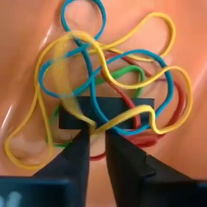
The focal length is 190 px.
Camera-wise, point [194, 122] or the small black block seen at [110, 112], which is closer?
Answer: the small black block seen at [110, 112]
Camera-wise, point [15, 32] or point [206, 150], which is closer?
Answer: point [15, 32]
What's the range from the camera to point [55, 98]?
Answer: 0.116 metres
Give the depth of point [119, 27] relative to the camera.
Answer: 0.123 metres
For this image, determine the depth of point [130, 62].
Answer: 0.128 metres
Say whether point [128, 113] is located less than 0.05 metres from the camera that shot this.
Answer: no
